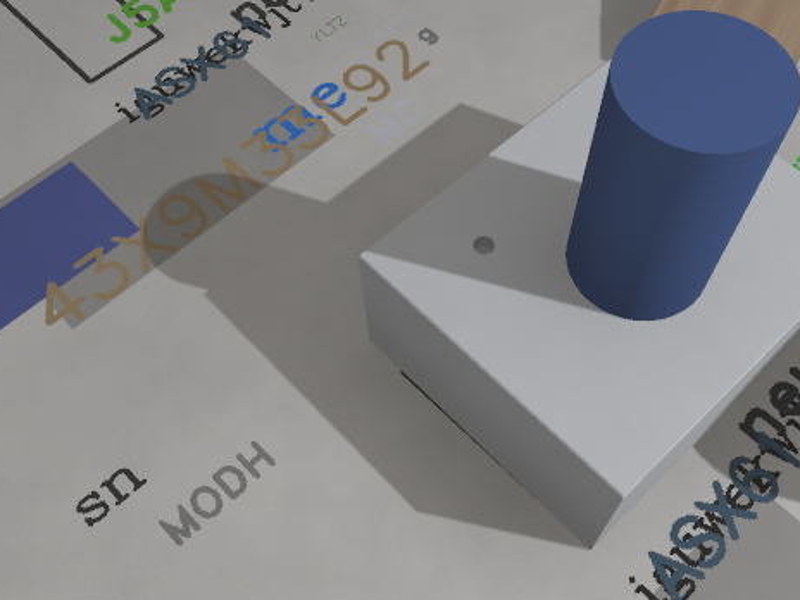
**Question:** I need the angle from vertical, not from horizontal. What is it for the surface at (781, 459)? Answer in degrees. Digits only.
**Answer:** 90

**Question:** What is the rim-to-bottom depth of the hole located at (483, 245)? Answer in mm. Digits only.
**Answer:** 5

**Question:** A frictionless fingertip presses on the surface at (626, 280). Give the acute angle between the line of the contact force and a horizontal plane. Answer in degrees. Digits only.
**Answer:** 0

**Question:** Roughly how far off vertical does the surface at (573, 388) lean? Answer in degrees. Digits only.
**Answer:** 90

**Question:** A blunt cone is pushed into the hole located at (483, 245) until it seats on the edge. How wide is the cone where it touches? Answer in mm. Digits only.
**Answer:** 6

